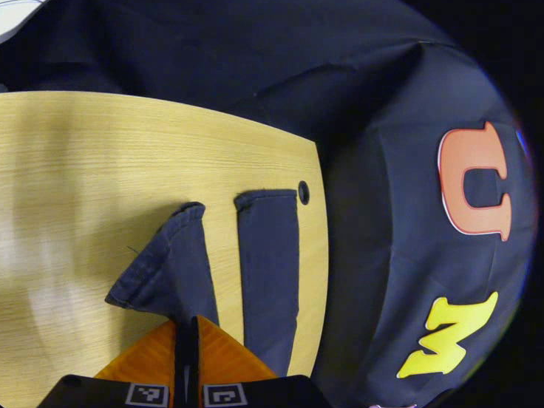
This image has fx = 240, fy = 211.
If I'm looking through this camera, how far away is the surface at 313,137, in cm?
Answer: 69.6 cm
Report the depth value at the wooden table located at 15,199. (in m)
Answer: 0.115 m
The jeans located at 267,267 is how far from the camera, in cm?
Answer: 39.5 cm
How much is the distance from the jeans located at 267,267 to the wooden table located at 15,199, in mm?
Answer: 377 mm
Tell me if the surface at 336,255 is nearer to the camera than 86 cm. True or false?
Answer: true
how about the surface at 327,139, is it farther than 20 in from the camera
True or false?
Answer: true
